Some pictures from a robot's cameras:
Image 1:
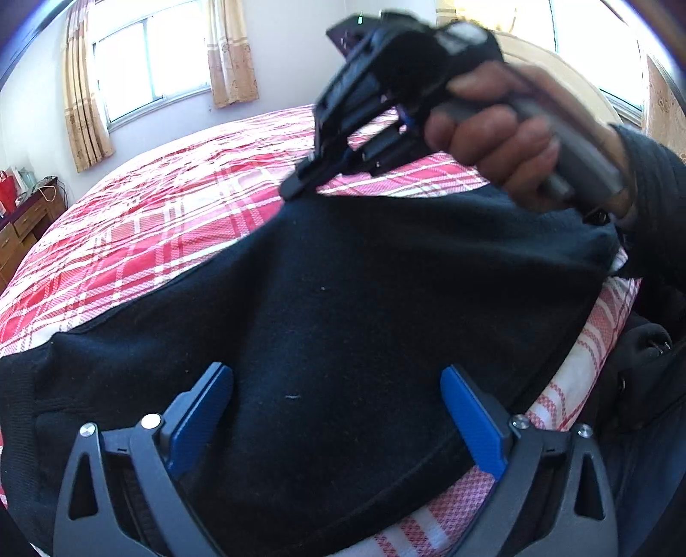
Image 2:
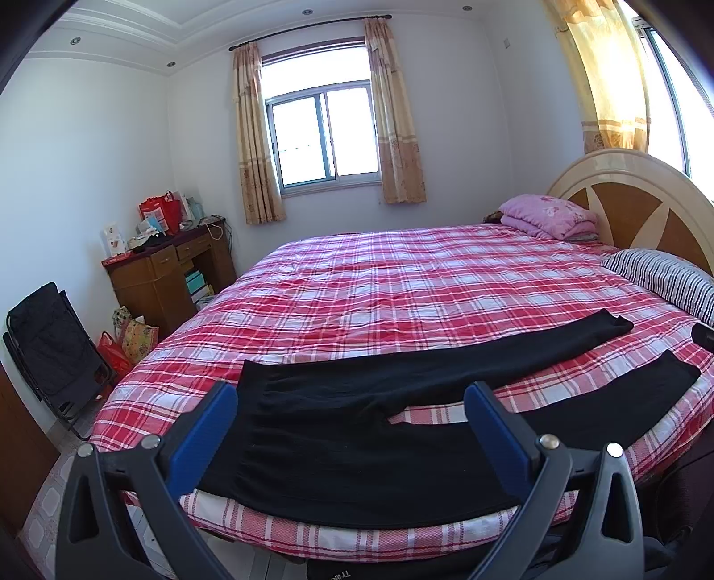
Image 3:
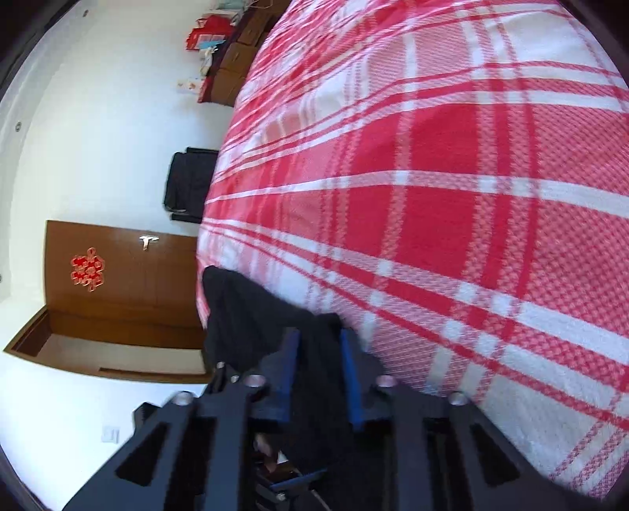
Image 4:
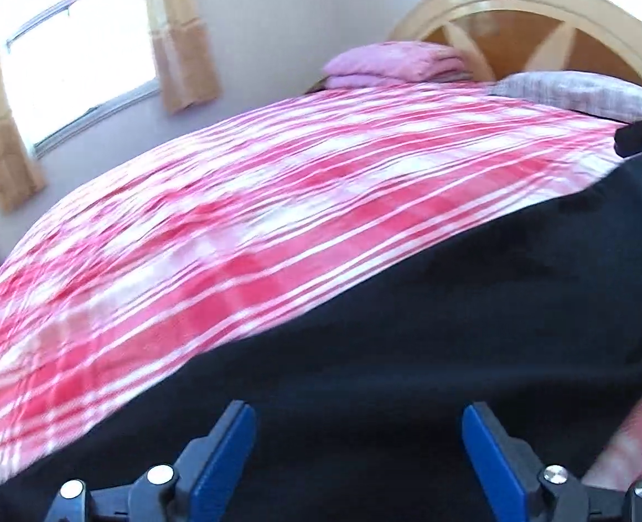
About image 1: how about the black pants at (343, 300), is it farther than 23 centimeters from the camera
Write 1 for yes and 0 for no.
0
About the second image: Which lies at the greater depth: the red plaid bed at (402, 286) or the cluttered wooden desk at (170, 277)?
I think the cluttered wooden desk.
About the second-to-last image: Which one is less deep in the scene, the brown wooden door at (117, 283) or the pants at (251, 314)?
The pants sits closer.
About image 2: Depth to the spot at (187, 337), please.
Approximately 62.2 centimeters.
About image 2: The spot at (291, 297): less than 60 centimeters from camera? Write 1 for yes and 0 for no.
0
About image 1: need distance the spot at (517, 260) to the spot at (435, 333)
About 7.8 centimeters apart.
